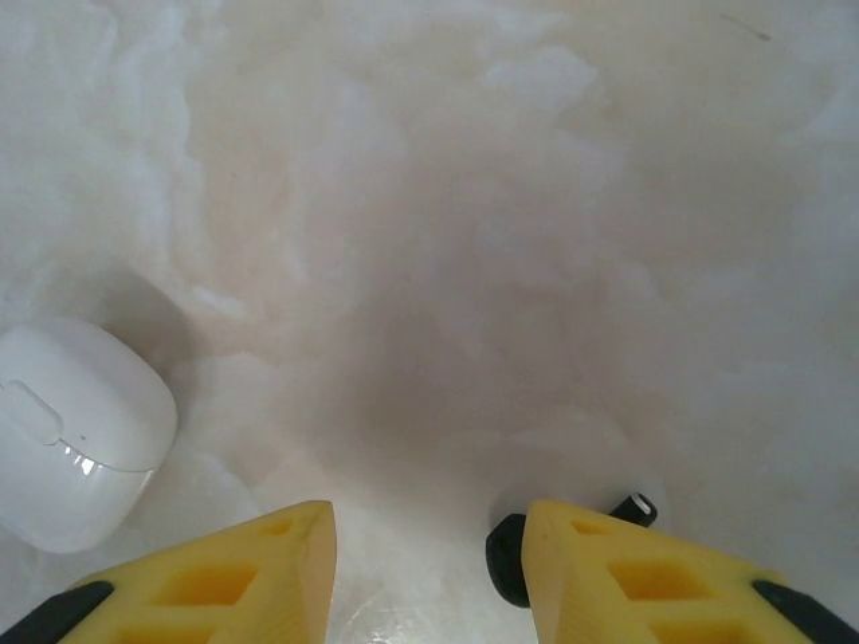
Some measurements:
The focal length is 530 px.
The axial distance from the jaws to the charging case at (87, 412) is 1.9 cm.
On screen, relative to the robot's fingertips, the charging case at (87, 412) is higher.
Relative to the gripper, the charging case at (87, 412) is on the left.
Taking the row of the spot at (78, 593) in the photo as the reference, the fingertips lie above it.
